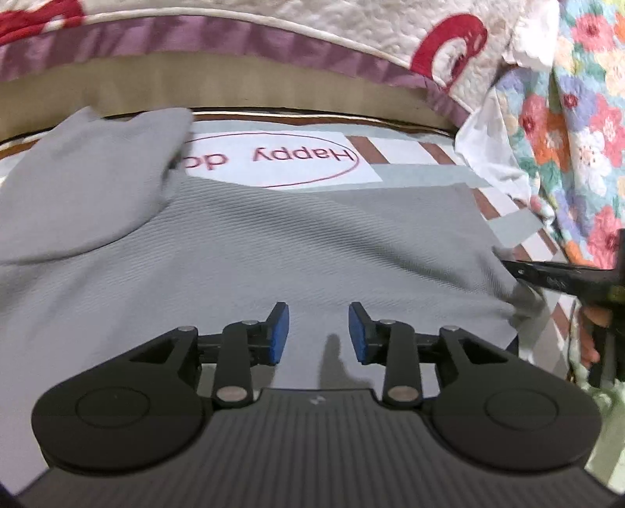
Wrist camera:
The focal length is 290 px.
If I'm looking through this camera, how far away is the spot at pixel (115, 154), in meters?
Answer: About 0.207 meters from the camera.
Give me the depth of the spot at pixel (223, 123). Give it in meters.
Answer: About 0.338 meters from the camera.
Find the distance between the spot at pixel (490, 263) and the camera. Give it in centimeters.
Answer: Approximately 29.9 centimeters.
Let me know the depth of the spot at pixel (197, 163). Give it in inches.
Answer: The depth is 11.0 inches.
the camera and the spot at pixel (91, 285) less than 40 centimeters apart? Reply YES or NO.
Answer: YES
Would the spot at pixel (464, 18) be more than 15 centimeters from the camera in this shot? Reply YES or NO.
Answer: YES
